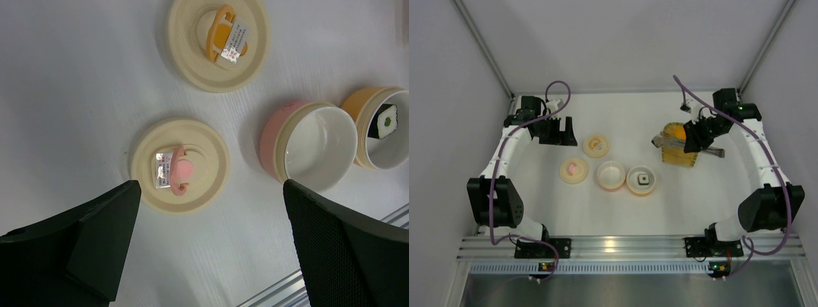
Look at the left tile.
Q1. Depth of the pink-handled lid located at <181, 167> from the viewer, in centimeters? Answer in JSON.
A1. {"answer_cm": 28.0}

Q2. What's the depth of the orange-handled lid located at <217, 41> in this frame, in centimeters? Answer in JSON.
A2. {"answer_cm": 25.6}

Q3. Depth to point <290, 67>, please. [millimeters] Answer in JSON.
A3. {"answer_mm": 313}

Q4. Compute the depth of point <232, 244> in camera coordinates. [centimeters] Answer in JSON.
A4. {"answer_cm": 35.6}

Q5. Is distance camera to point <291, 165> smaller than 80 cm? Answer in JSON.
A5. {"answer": true}

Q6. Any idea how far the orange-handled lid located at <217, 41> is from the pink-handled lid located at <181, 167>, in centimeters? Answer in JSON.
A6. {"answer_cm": 13.9}

